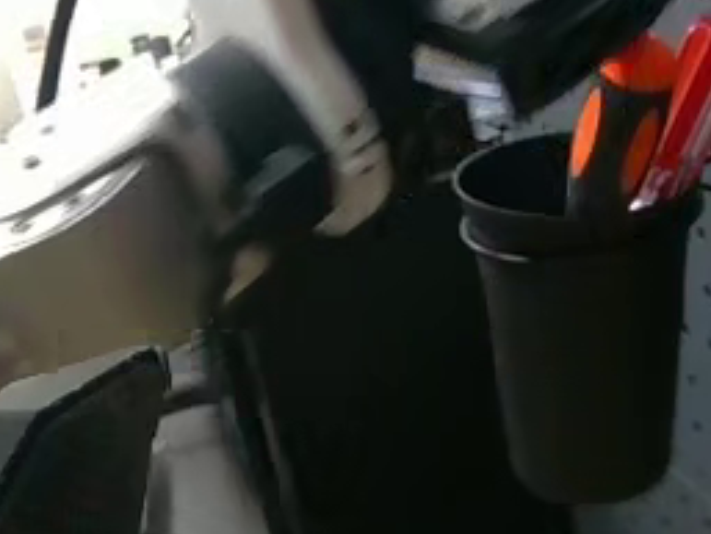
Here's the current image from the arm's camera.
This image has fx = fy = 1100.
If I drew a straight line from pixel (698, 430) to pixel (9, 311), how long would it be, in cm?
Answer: About 35 cm.
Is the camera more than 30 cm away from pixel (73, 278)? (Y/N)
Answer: N
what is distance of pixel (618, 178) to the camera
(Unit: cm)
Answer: Estimated at 33 cm.
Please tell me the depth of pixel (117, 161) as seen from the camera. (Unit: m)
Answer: It's about 0.24 m away.
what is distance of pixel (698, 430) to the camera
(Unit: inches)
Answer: The depth is 19 in.
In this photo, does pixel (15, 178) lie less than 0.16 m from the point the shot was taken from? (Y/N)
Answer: N
